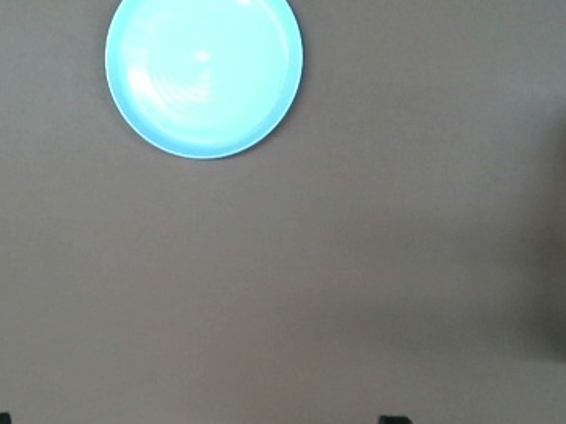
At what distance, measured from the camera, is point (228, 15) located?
0.580 m

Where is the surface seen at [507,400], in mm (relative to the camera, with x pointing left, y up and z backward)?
(-224, -189, -633)

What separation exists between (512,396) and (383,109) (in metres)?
0.314

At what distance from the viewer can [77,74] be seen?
589 mm

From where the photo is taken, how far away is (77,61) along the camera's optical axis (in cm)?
58.8

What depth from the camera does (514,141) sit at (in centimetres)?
60.5

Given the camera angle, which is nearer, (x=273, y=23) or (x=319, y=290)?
(x=273, y=23)

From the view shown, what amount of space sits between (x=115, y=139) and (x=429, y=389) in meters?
0.400

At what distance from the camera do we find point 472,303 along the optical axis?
0.622 metres

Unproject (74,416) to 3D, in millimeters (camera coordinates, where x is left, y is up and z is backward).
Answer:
(218, -214, -627)

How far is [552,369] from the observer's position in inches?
24.82

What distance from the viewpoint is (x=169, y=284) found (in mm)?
614

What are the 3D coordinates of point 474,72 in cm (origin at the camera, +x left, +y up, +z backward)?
(-17.9, 13.1, -59.7)

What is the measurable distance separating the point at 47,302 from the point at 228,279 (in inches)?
7.41

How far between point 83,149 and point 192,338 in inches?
8.61

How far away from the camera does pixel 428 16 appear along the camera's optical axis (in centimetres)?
59.1

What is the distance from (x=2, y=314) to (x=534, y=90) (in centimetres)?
56.9

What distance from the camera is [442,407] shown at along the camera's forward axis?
63.3 cm

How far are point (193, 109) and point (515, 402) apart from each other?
43.2 centimetres
